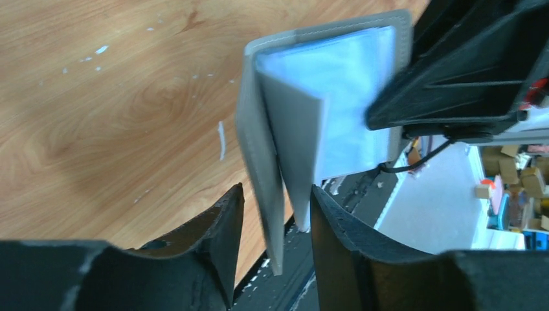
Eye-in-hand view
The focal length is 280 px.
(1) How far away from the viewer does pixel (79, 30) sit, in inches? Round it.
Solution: 7 in.
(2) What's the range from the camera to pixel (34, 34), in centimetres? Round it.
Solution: 16 cm.
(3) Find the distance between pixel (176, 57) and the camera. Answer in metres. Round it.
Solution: 0.22 m.
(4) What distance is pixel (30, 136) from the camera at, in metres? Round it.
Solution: 0.16 m.
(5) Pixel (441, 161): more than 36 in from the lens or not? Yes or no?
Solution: No.
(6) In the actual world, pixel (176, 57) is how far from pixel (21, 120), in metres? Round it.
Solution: 0.11 m.
